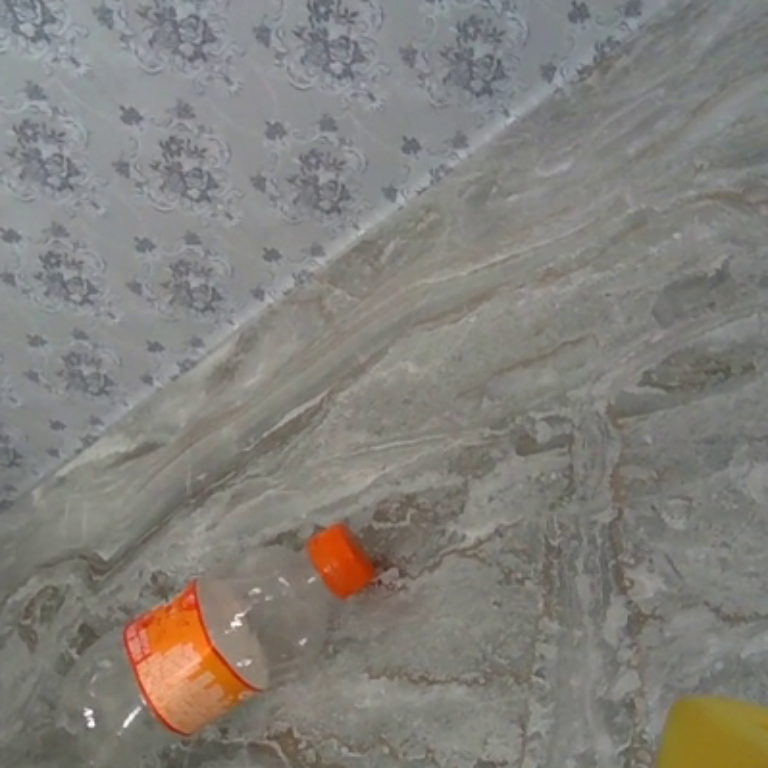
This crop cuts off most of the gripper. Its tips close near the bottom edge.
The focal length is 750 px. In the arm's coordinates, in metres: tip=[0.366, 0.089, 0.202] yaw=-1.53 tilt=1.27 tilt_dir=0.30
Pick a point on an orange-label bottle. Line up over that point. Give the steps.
Orange-label bottle: pixel (208, 653)
Spot straight below the gripper: below the image
Offset right in the image ≈ -0.154 m
Offset up in the image ≈ 0.116 m
Image right, in the arm's axes = (cos(yaw), sin(yaw)) = (cos(-1.53), sin(-1.53)) = (0.041, -0.999)
Image up, in the arm's axes = (-sin(yaw), cos(yaw)) = (0.999, 0.041)
Move = offset right · image right + offset up · image up = -0.154 · (0.041, -0.999) + 0.116 · (0.999, 0.041) = (0.110, 0.159) m
New position = tip + move = (0.366, 0.089) + (0.110, 0.159) = (0.476, 0.248) m
Distance to move = √(0.110² + 0.159²) = 0.193 m
Lined up already (within 0.02 m)? 0.193 ≥ 0.02, so no
